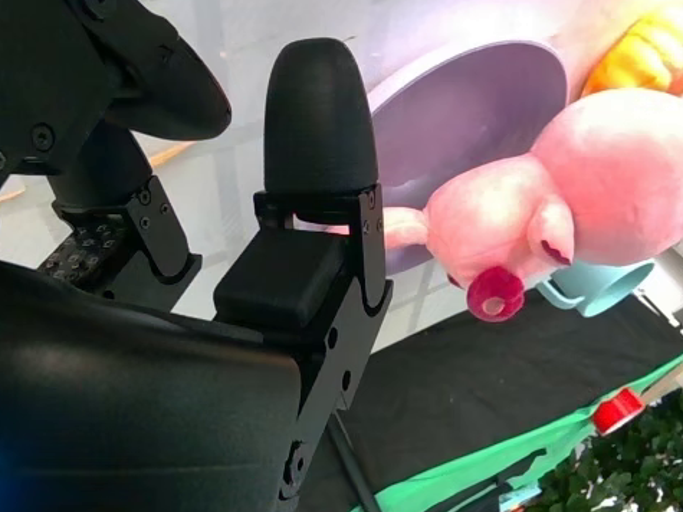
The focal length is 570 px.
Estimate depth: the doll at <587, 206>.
approximately 31.9 centimeters
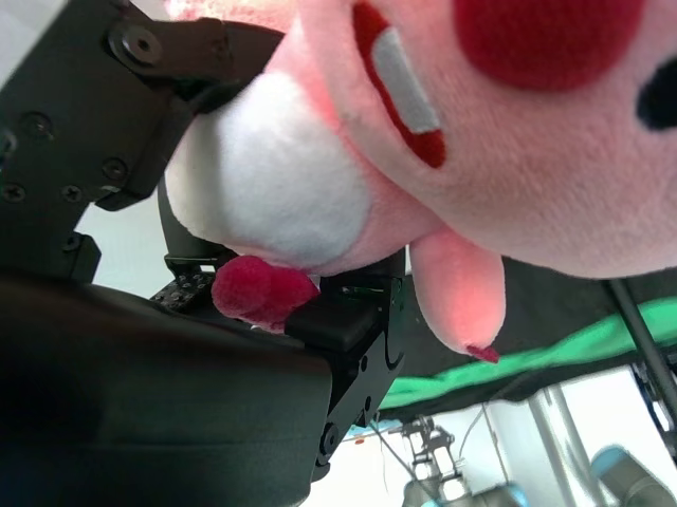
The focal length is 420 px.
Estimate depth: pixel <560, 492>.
approximately 139.5 centimeters
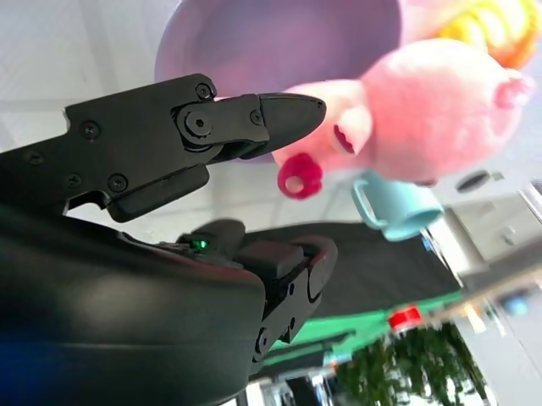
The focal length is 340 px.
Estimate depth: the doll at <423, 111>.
approximately 21.0 centimeters
